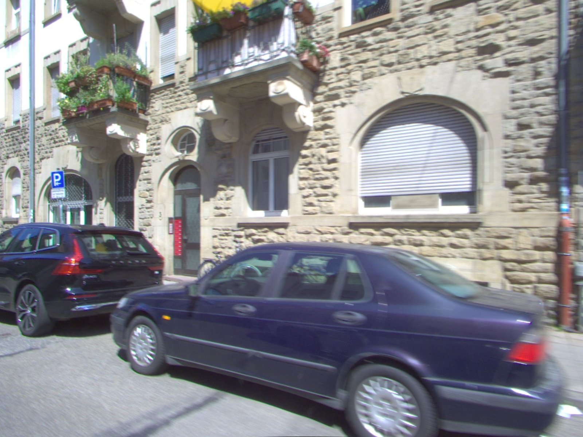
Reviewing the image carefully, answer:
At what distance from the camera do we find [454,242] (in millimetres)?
5998

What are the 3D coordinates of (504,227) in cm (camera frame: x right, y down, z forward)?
(342, 14, 563)

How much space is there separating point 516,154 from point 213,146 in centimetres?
668

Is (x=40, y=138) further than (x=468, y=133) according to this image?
Yes

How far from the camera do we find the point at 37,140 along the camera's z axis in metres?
14.4

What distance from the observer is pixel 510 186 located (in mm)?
5641

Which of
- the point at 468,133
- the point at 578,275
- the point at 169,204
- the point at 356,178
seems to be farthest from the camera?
the point at 169,204

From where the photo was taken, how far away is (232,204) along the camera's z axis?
882cm

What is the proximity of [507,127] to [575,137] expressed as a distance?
36.0 inches

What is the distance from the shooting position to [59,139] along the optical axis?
13.5m

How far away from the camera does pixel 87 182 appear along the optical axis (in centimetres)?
1300

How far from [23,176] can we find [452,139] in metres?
16.3

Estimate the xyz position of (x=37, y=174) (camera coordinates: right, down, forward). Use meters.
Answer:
(-9.90, -1.65, 14.37)

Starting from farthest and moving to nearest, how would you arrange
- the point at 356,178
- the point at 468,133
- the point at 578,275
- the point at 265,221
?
the point at 265,221 → the point at 356,178 → the point at 468,133 → the point at 578,275

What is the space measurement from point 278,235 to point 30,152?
12.5 meters

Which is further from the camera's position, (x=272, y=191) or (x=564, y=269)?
(x=272, y=191)

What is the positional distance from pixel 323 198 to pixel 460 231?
2.72m

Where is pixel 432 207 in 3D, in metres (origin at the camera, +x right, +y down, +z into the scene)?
(2.61, -0.20, 6.54)

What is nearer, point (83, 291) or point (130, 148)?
point (83, 291)

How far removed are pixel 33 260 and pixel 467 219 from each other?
666 centimetres

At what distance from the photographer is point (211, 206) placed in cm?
922

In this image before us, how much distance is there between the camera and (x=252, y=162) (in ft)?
29.2

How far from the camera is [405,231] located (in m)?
6.48
